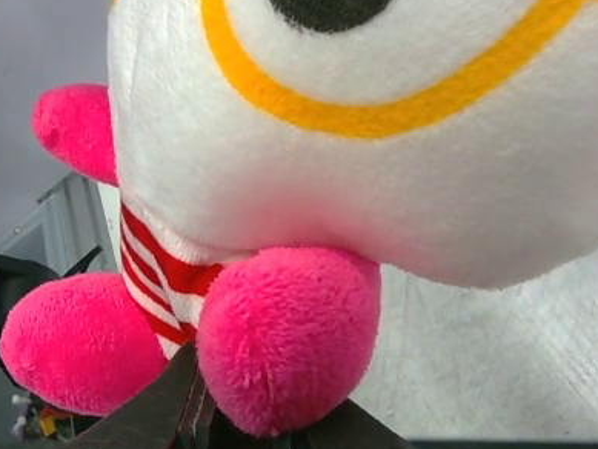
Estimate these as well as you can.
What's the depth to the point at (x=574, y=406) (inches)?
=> 14.2
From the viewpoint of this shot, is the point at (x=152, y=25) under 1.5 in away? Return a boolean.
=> False
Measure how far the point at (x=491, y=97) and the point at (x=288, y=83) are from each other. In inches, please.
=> 0.9
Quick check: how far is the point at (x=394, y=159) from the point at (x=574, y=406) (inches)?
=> 13.4
